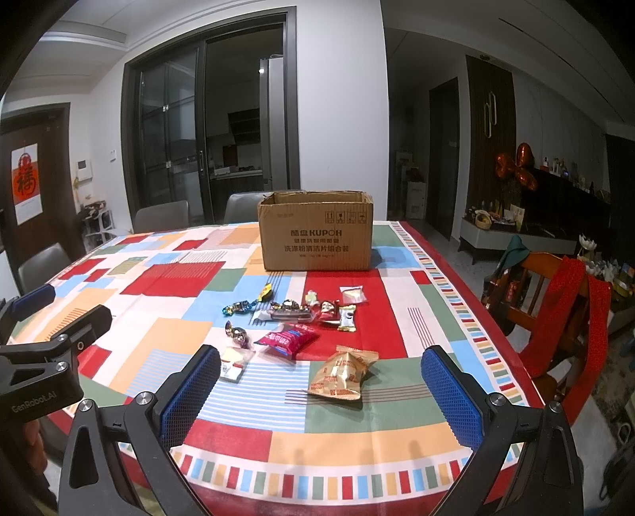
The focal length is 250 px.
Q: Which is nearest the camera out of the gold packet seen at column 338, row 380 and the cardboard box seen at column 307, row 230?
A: The gold packet.
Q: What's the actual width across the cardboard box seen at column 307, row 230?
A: 228 mm.
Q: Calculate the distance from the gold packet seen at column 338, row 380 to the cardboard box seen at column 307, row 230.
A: 318 mm.
